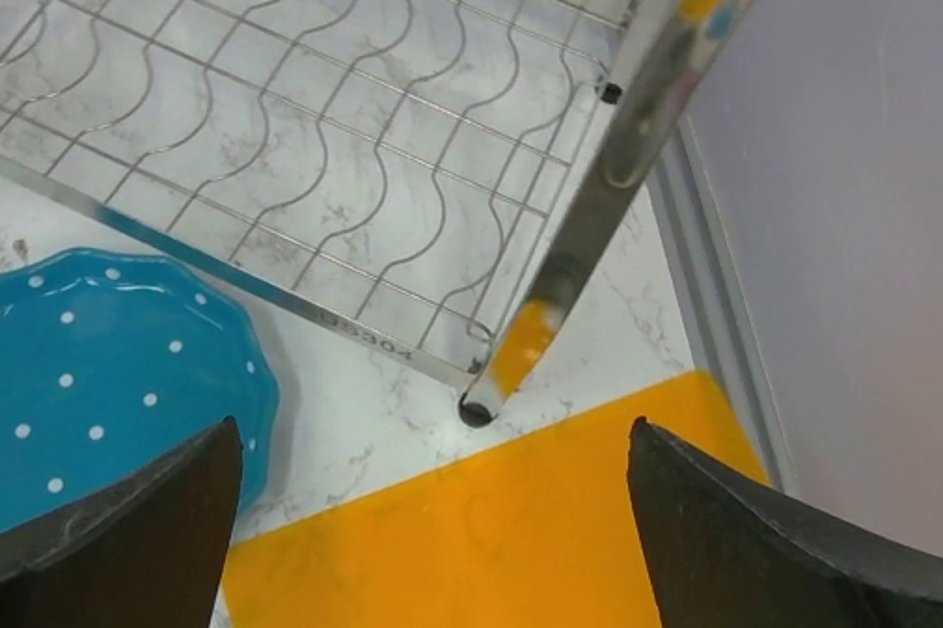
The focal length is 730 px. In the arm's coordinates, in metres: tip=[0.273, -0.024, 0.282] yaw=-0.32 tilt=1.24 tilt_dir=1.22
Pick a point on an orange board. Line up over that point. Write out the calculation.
Orange board: pixel (451, 627)
Spot straight below the gripper: (385, 558)
Gap right in the picture ≈ 0.036 m
Gap up in the picture ≈ -0.035 m
Picture right, in the arm's axes = (cos(yaw), sin(yaw)) = (cos(-0.32), sin(-0.32)) = (0.949, -0.315)
Picture up, in the arm's axes = (-sin(yaw), cos(yaw)) = (0.315, 0.949)
Move = gap right × picture right + gap up × picture up = 0.036 × (0.949, -0.315) + (-0.035) × (0.315, 0.949) = (0.023, -0.045) m
New position = tip + move = (0.273, -0.024) + (0.023, -0.045) = (0.296, -0.069) m
Distance to move = √(0.023² + (-0.045)²) = 0.051 m
Already lined up (within 0.02 m)? 0.051 ≥ 0.02, so no
